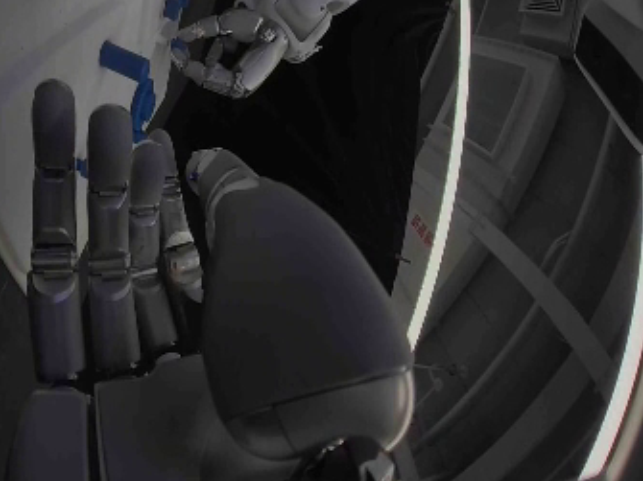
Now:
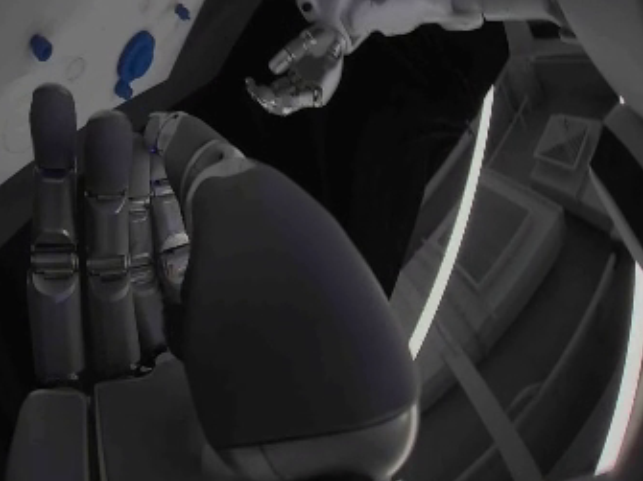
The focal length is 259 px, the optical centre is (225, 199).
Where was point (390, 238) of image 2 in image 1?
[398, 142]
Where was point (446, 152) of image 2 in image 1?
[433, 40]
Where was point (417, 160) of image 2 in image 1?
[406, 58]
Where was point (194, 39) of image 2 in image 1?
hidden
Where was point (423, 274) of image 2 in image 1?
[436, 159]
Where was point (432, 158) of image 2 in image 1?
[420, 50]
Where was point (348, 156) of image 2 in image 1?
[341, 82]
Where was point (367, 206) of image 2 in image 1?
[370, 121]
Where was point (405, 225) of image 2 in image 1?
[409, 123]
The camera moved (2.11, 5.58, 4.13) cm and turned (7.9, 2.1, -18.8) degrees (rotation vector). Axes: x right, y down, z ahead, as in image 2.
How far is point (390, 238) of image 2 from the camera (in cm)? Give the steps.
In image 1: (398, 142)
Lens distortion: too large to triangulate
Depth ≈ 113.1 cm
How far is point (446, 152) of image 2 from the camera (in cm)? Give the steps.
In image 1: (433, 40)
Lens distortion: too large to triangulate
Depth ≈ 116.4 cm
